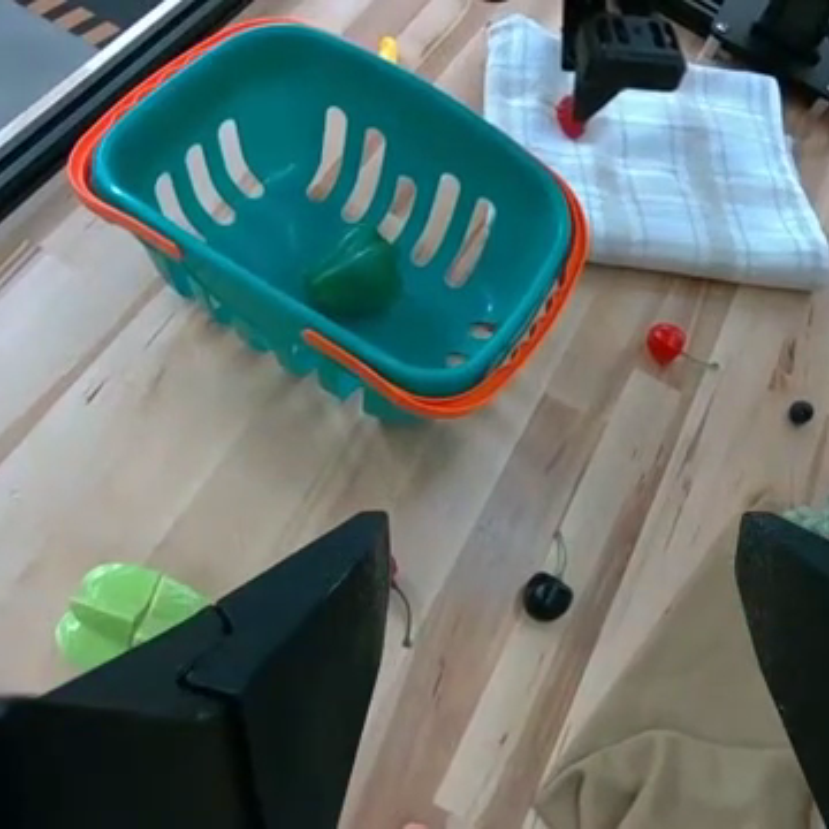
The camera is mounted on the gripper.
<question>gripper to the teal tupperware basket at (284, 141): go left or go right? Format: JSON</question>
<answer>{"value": "left"}</answer>
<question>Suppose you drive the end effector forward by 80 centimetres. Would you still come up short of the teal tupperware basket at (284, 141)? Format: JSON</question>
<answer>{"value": false}</answer>
